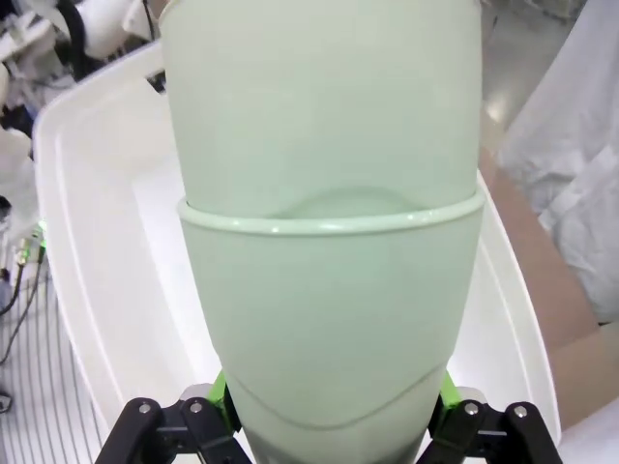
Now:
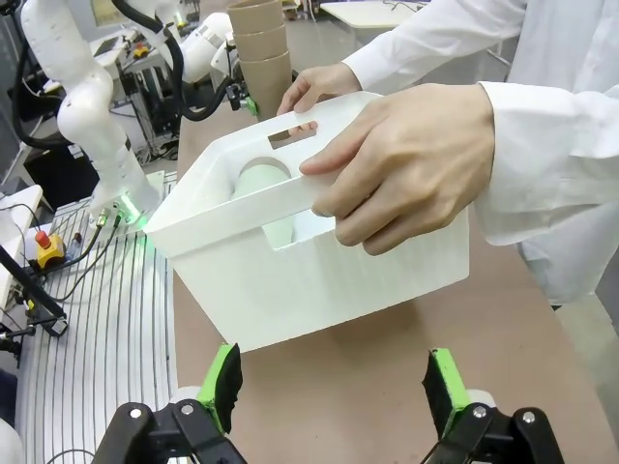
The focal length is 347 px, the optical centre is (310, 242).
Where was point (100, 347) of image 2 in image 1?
[52, 427]
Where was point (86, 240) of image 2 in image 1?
[13, 278]
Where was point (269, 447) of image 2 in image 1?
out of view
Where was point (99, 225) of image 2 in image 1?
[20, 264]
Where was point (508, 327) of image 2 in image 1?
[569, 405]
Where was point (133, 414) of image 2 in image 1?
on the gripper
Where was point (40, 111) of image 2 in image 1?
out of view
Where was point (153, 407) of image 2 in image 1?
out of view
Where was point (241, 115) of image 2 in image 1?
hidden
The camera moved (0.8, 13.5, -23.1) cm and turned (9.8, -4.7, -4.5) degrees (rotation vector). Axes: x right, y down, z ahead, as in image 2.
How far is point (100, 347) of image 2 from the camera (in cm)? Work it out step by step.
Same point in image 1: (52, 427)
Lens distortion: too large to triangulate
Depth by eye: about 63.9 cm
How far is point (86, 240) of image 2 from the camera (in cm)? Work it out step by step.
Same point in image 1: (13, 278)
Lens distortion: too large to triangulate
Depth by eye: about 83.3 cm
